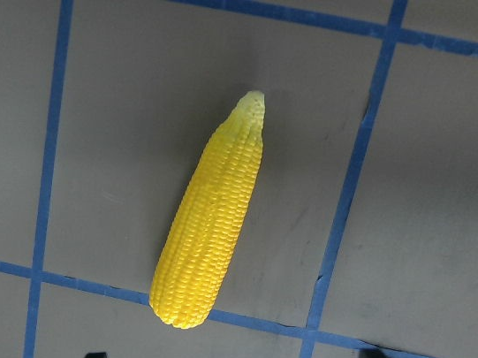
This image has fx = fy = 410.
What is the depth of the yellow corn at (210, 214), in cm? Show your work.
True size ≈ 17.8 cm
Edge pixels: (171, 323), (256, 91)
Size in the image = √((256 − 171)² + (323 − 91)²) = 247 px
Depth = focal length × true size ÷ size in the image = 410 × 17.8 ÷ 247 = 29.5 cm
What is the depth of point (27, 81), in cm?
32.0
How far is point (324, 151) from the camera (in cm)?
30.9
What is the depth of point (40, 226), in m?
0.34
